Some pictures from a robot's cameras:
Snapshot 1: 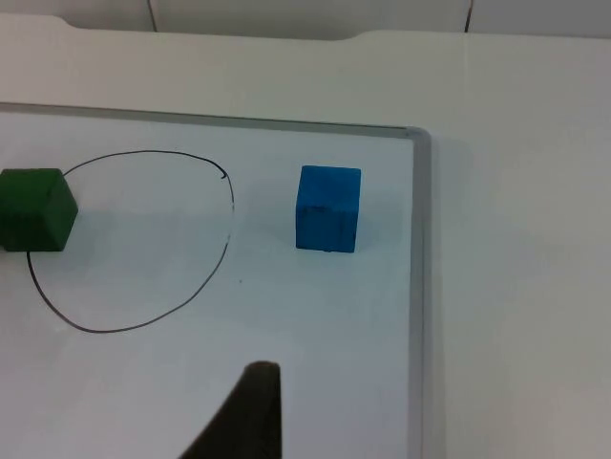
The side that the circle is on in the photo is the left.
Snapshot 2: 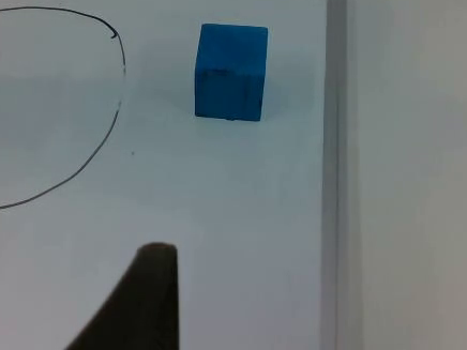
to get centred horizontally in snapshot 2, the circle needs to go right.
